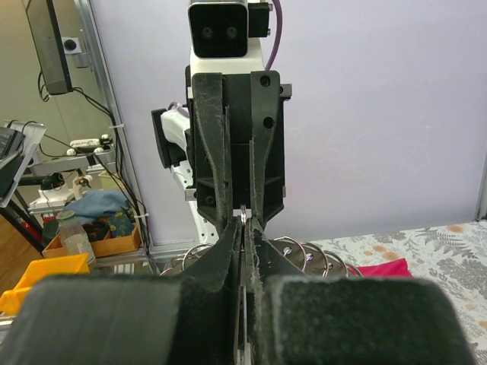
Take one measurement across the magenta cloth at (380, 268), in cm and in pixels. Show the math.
True span ≈ 10.4 cm
Endpoints: (358, 268), (407, 268)
Span in the image = 407 - 358 = 49 px
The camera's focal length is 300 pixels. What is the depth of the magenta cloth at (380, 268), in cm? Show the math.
Depth = focal length * true span / span in the image = 300 * 10.4 / 49 = 63.7 cm
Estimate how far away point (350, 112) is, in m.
0.79
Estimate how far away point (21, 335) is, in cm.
3.1
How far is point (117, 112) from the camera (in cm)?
75.9
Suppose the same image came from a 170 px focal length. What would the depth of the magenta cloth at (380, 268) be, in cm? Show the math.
Depth = focal length * true span / span in the image = 170 * 10.4 / 49 = 36.1 cm
